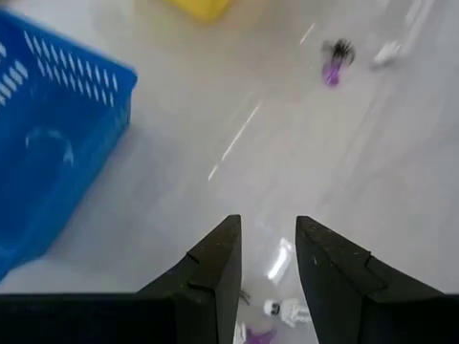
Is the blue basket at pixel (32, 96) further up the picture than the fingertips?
Yes.
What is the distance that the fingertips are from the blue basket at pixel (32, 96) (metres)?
0.243m.
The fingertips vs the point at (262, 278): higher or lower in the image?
Higher.
